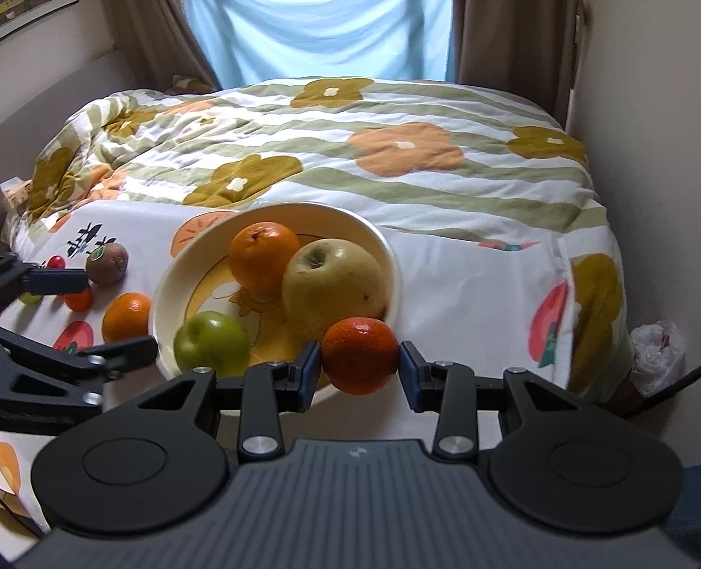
Of the tangerine located at (359, 355) and the point at (401, 130), is the latter farther from the camera? (yes/no) Yes.
How far into the scene is the point at (544, 165), counting from the camera? It's about 0.640 metres away.
The point at (225, 108) is less than 0.5 metres from camera, true? (yes/no) No.
how far is it the tangerine located at (359, 355) to the point at (233, 334) Roughly 0.104 metres.
Estimate depth: the point at (437, 288). Its depth is about 0.267 metres.
What's the depth of the point at (274, 292) in this frame? Somewhere near 0.258 metres.
Estimate how far from the lens the point at (447, 69) is. Close to 1.171 metres.
Give me the depth of the point at (233, 334). About 0.200 metres.
